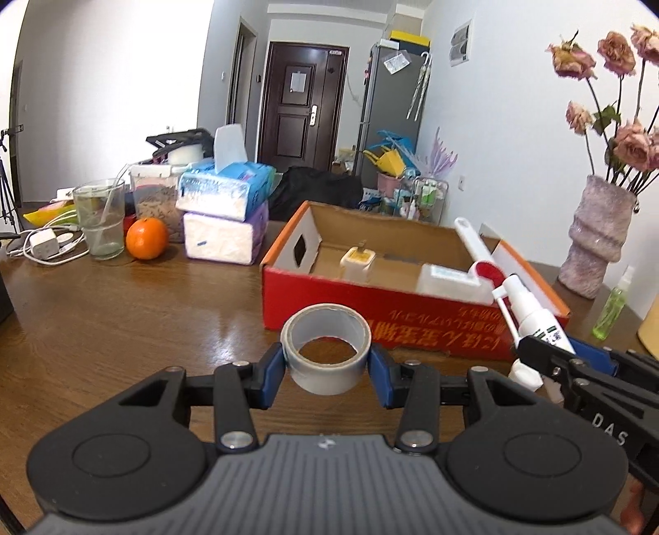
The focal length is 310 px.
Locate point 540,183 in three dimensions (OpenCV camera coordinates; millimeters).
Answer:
(834, -356, 959)

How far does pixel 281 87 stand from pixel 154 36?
2.381 m

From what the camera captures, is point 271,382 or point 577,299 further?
point 577,299

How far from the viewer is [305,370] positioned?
0.131m

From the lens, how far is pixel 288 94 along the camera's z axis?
3933mm

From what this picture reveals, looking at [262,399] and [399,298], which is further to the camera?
[399,298]

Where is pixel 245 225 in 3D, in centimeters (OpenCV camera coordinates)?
(-10.5, -6.2, 37.8)

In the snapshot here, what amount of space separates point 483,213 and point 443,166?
735 mm

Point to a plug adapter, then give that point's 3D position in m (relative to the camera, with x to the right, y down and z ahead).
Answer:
(357, 264), at (0.032, -0.012, 0.338)

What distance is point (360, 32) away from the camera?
3.381 metres

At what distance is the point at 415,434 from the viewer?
0.203ft

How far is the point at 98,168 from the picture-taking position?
229.4cm

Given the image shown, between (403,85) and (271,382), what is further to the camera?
(403,85)

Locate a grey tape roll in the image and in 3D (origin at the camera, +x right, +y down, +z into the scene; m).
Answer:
[325, 348], at (-0.002, 0.069, 0.283)

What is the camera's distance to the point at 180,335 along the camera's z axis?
0.267 meters

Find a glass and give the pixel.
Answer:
(99, 222)

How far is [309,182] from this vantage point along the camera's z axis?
1659 mm

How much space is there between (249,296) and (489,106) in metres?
1.686

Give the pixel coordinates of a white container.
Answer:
(449, 280)

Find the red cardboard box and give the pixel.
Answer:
(383, 325)

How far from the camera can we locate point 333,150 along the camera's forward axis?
14.176ft

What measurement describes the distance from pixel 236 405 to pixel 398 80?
3048mm
